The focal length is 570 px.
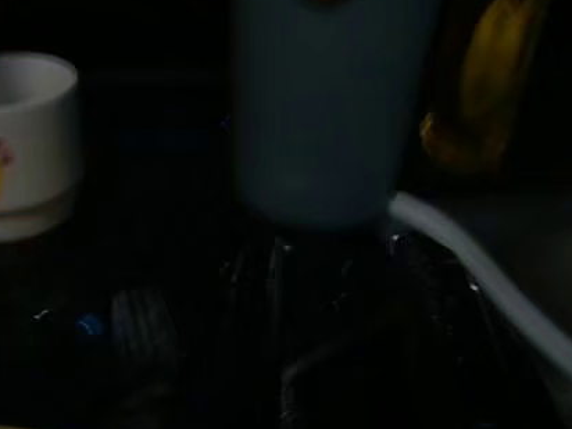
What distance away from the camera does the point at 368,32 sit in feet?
0.87

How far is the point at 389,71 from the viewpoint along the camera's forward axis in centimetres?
28.6

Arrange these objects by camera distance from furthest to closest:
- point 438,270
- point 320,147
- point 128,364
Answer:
1. point 320,147
2. point 128,364
3. point 438,270

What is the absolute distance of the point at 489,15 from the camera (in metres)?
0.36

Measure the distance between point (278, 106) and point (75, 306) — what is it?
0.14m

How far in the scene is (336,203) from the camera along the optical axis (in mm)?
327

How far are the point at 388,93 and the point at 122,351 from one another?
178 millimetres

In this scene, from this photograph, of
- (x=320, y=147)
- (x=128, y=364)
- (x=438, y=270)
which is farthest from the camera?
(x=320, y=147)

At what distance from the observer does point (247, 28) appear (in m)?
0.28

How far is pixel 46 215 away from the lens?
0.30 m

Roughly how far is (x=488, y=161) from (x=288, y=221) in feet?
0.59

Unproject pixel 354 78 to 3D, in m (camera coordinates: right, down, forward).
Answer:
(0.034, -0.068, 0.279)

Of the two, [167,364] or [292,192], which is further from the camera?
[292,192]

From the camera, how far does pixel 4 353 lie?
240 mm

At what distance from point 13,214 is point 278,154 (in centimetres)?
13.8

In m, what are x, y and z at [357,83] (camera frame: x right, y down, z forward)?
(0.036, -0.066, 0.282)

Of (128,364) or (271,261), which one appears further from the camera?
(128,364)

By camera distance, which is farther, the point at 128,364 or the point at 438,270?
the point at 128,364

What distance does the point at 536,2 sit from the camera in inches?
13.94

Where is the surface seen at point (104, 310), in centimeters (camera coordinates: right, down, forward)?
(-8.2, 4.3, 26.2)

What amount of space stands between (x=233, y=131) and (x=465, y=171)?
184mm

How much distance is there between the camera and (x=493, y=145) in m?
0.41

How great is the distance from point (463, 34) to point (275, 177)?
0.17m
